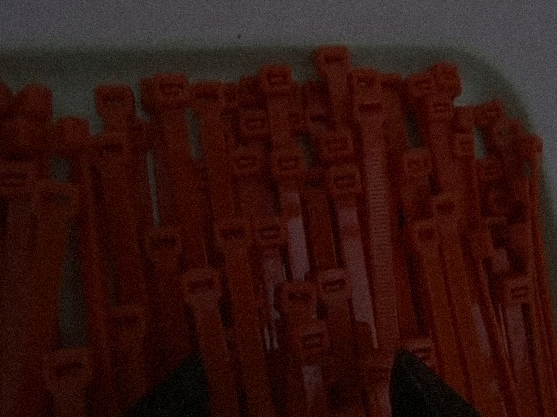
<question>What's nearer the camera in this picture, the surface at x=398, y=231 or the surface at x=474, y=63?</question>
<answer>surface at x=398, y=231</answer>
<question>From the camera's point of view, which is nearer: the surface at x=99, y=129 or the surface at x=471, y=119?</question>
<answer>surface at x=99, y=129</answer>
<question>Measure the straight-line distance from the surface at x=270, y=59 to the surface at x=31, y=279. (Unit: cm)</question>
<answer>8.5</answer>
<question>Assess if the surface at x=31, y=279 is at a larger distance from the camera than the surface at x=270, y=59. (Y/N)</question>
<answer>N</answer>
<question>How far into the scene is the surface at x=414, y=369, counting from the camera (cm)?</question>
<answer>7.8</answer>
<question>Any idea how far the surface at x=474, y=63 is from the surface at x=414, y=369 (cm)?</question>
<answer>11.0</answer>
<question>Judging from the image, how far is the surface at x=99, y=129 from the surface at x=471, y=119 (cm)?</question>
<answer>11.3</answer>
